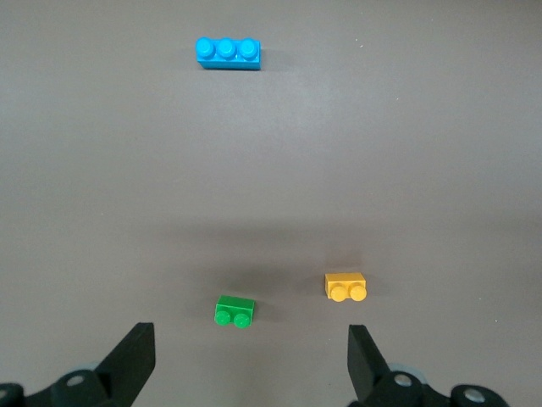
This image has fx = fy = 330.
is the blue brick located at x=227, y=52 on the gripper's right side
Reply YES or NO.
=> NO
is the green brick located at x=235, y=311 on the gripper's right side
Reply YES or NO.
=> NO
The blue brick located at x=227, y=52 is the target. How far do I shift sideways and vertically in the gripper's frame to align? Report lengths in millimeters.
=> left by 58 and up by 258
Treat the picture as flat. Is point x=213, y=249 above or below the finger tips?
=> above
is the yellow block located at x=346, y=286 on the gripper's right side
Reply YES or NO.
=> YES
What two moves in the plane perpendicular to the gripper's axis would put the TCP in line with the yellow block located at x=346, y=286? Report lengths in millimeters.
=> right by 130 and down by 100
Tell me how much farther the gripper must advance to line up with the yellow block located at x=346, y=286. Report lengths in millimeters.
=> 367
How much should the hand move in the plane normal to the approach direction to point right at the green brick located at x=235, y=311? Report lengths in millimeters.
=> left by 55 and down by 145
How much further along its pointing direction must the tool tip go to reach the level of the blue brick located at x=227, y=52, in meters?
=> 0.33
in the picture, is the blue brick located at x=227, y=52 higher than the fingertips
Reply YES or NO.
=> YES
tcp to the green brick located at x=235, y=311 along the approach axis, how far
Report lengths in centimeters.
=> 37
